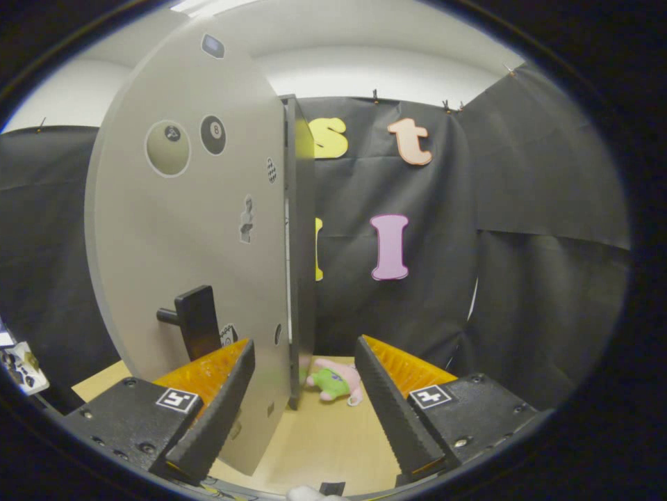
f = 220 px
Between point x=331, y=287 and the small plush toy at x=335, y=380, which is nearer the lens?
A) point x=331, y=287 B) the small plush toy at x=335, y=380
B
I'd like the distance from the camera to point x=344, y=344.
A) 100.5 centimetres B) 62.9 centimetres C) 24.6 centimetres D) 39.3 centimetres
A
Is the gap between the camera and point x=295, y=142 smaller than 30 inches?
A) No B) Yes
B
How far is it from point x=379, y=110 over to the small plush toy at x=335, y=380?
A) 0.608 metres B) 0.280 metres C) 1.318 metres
C
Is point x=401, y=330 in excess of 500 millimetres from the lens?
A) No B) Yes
B
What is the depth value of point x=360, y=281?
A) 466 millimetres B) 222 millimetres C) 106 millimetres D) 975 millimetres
D
